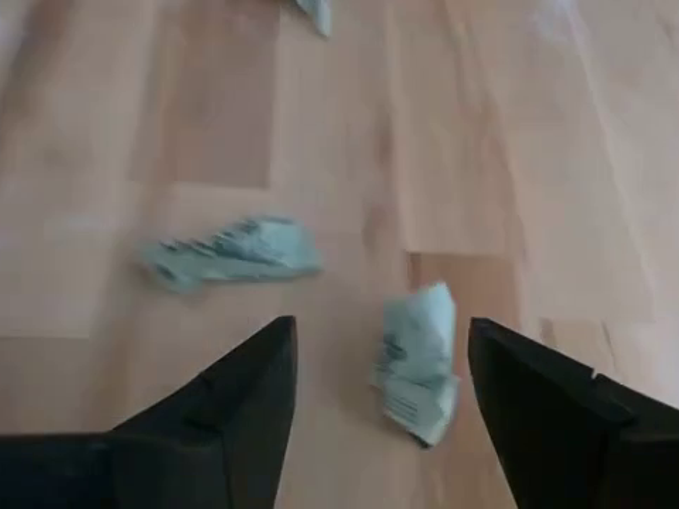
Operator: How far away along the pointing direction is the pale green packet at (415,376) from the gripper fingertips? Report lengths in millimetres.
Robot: Looks like 12 millimetres.
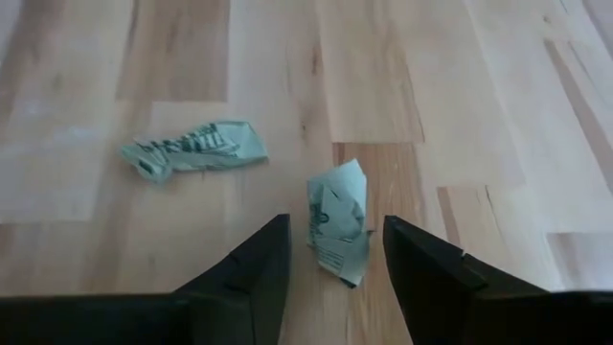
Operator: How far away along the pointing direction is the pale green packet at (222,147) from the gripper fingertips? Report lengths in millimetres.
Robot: Looks like 19 millimetres.
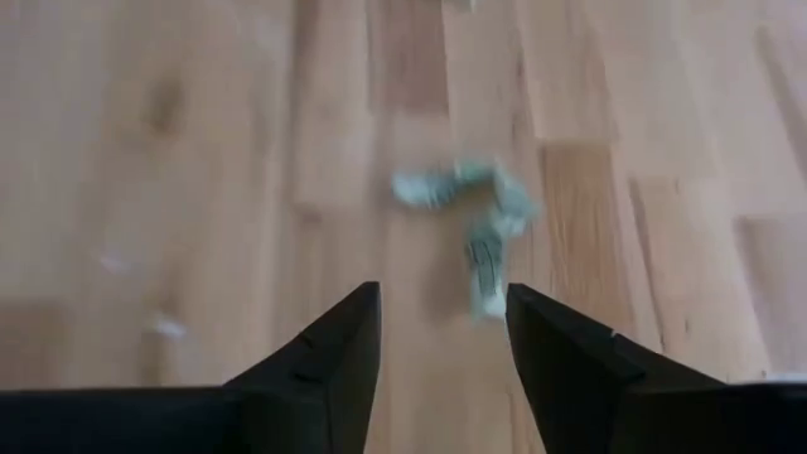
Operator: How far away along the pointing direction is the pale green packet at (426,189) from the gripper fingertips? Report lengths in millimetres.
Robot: Looks like 97 millimetres.
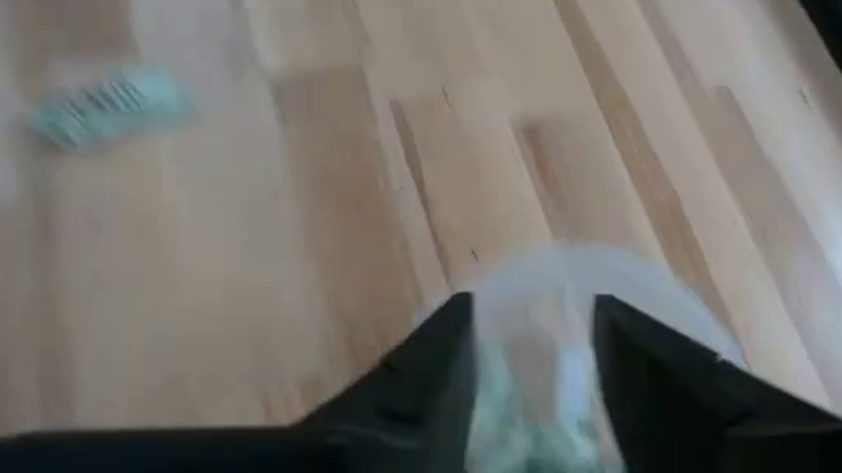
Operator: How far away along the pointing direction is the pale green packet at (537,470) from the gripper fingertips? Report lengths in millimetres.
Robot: Looks like 38 millimetres.
